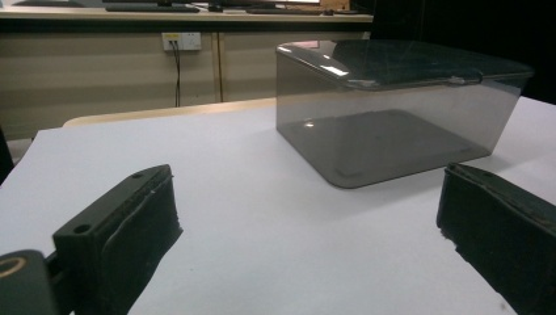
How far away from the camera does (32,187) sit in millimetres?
252

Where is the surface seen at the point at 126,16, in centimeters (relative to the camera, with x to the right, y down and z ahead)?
(-62.9, -58.6, 116.9)

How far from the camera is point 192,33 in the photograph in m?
1.299

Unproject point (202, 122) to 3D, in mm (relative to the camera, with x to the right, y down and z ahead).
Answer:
(-102, -47, 383)

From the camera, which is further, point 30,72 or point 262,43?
point 262,43

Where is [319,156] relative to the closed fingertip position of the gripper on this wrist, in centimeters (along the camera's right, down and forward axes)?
(3.0, -0.9, 16.5)

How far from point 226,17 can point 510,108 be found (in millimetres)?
1235

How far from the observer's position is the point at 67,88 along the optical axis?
3.986 feet

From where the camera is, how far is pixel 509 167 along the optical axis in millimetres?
312

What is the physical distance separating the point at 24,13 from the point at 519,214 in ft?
4.903

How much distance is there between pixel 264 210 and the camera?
235 millimetres

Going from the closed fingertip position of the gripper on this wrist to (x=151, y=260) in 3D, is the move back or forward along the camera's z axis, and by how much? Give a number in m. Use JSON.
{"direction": "back", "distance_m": 0.037}

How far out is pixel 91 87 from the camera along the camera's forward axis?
1252 mm

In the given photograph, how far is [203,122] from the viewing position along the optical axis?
384 mm

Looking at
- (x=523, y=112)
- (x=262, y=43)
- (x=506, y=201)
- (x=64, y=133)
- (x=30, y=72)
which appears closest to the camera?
(x=506, y=201)

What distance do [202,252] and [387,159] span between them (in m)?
0.177

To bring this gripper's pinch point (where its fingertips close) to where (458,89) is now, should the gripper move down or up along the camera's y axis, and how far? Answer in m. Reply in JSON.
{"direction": "up", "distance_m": 0.068}

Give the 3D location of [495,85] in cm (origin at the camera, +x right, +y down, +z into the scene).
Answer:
(20.6, -6.9, 26.9)

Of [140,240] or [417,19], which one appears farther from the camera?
[417,19]

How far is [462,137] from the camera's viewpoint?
0.290 metres

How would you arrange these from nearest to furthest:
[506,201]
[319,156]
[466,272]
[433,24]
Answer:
[506,201], [466,272], [319,156], [433,24]

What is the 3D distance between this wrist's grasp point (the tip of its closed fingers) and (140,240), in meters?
0.062

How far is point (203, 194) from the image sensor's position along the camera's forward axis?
25.1 cm

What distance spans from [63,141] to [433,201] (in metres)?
0.399

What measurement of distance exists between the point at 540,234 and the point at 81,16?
1454 millimetres

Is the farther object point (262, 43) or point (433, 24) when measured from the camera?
point (262, 43)

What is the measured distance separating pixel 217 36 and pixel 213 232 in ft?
4.488
